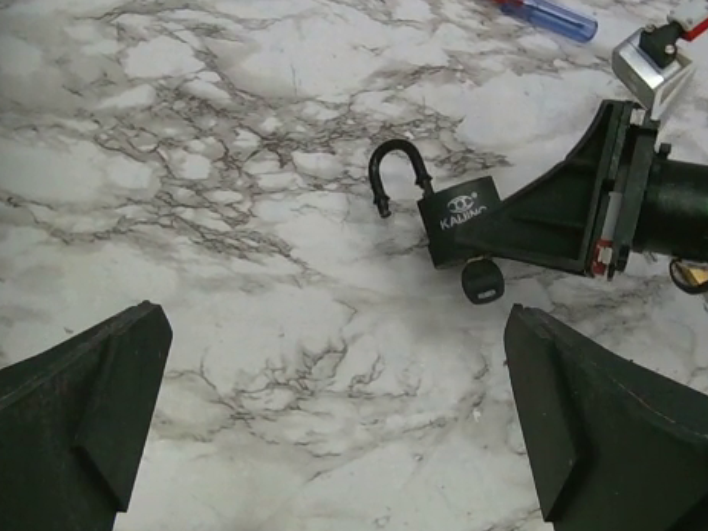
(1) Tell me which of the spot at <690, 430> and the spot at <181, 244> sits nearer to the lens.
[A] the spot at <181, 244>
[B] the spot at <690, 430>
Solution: B
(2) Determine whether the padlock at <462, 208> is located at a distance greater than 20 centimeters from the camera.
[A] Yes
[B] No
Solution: A
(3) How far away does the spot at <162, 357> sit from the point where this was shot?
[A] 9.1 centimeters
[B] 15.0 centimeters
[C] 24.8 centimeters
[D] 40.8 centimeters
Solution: B
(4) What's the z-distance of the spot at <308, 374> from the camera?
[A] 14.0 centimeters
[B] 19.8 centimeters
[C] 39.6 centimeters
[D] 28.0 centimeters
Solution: C
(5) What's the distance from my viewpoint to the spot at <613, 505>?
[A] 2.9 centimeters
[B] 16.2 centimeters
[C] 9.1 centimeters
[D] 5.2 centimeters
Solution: C
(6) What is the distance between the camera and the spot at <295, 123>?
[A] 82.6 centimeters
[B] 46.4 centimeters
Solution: B
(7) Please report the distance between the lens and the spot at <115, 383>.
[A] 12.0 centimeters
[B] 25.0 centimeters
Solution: A
